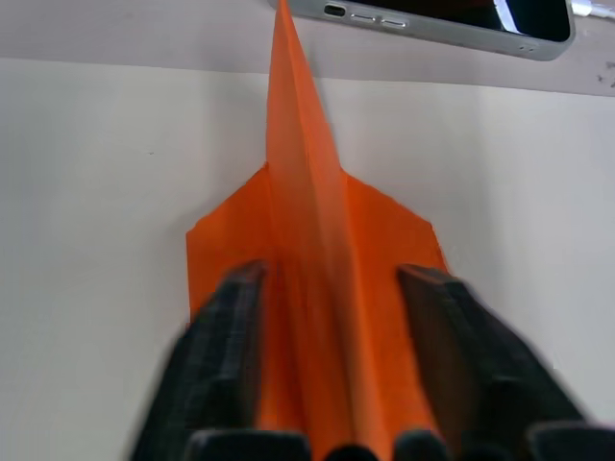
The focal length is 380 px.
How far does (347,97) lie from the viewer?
0.167 m

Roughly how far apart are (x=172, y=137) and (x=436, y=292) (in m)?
0.112

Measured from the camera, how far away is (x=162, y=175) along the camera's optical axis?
0.449 ft

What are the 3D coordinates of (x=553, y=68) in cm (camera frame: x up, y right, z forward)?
(8.6, 13.4, 20.2)

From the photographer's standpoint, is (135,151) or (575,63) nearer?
(135,151)

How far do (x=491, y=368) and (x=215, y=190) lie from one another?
10.5cm

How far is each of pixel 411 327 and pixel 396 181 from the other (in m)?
0.085

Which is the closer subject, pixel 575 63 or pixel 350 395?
pixel 350 395

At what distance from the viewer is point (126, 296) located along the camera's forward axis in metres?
0.121

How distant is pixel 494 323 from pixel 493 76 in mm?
164

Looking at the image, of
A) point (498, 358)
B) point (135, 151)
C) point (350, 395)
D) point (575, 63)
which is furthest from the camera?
point (575, 63)

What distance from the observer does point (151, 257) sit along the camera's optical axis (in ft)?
0.412

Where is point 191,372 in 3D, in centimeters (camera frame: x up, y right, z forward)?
(-2.3, -1.9, 6.0)

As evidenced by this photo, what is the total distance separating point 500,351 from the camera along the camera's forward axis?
65 mm

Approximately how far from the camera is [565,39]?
0.193m

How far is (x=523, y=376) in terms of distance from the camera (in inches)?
2.44

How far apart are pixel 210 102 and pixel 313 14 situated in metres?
0.063

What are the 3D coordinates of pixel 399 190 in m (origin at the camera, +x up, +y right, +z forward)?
(0.016, 0.039, 0.160)

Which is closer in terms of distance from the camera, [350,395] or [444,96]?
[350,395]

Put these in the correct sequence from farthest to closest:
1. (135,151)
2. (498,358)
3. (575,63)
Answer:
(575,63) > (135,151) > (498,358)

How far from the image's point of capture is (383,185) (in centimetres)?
15.8

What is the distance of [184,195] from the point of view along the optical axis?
135 mm

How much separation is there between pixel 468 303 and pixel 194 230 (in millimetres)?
90
